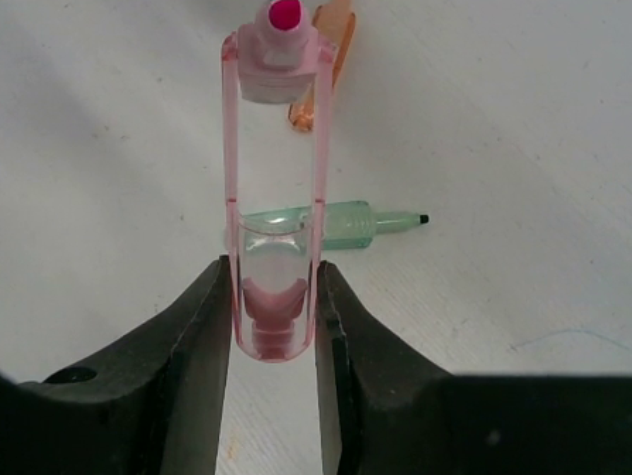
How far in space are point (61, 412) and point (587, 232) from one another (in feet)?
1.09

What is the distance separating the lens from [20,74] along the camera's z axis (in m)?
0.36

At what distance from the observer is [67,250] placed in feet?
1.10

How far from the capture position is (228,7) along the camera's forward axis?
363 millimetres

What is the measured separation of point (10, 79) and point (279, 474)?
0.999 feet

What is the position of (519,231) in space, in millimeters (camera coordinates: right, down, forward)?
(119, -4, 326)

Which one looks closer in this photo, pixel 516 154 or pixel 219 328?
pixel 219 328

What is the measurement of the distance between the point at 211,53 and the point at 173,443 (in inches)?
12.72

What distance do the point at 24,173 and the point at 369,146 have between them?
8.68 inches

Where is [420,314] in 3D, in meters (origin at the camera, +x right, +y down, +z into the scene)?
(0.059, 0.044, 0.320)

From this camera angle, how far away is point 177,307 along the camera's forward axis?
109 millimetres

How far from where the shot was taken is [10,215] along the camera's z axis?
1.120 ft

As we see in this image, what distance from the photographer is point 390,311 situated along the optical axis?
32.1cm

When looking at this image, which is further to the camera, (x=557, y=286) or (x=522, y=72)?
(x=522, y=72)

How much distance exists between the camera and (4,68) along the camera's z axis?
362 millimetres

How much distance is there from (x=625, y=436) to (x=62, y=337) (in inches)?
13.39

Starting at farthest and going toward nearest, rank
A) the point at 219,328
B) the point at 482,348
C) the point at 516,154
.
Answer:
the point at 516,154 > the point at 482,348 > the point at 219,328

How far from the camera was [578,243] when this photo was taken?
324 millimetres

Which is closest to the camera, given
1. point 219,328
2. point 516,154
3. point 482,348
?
point 219,328

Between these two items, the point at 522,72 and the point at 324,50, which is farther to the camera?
the point at 522,72

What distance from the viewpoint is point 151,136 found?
1.141 feet

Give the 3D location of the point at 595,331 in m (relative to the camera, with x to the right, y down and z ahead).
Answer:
(0.156, 0.052, 0.314)

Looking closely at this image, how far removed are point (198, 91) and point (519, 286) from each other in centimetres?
23.0
